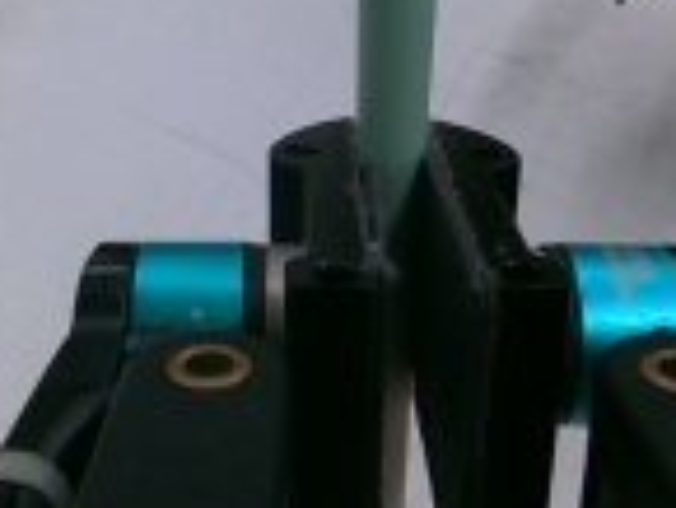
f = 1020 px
**Question:** Please identify which of the point at x=118, y=426 and the point at x=62, y=2 is nearest the camera.
**Answer:** point at x=118, y=426

**Question:** So how far away from us is the point at x=356, y=319 in this picture, in cm? Digits only.
**Answer:** 8.0

**Question:** Need depth of the point at x=636, y=496 from the camera. [cm] Digits only.
**Answer:** 6.9

**Question:** What depth does the camera see the point at x=11, y=53 at, in cm? Digits only.
**Answer:** 43.1

**Question:** What's the distance to the point at x=305, y=76 from the camera position, in cm? Digits only.
**Answer:** 45.2

**Question:** camera to the point at x=669, y=342 distance pls
[cm] Digits only.
**Answer:** 7.6

